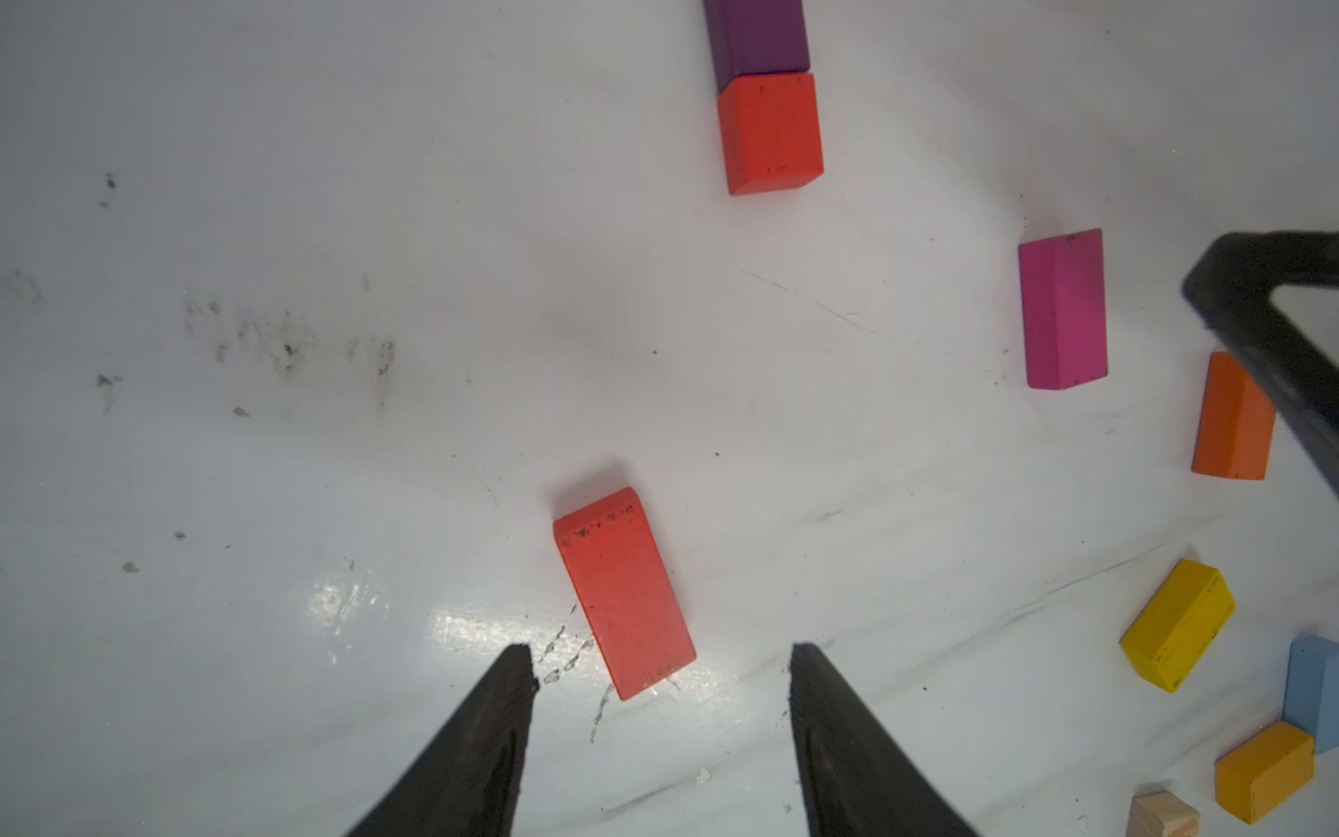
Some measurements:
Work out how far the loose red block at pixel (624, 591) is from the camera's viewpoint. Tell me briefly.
Close to 154 mm.

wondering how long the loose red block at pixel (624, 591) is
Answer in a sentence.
I'd guess 61 mm.

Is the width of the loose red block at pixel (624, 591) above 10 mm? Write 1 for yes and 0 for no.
1

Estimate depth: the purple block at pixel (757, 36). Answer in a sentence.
I'd say 149 mm.

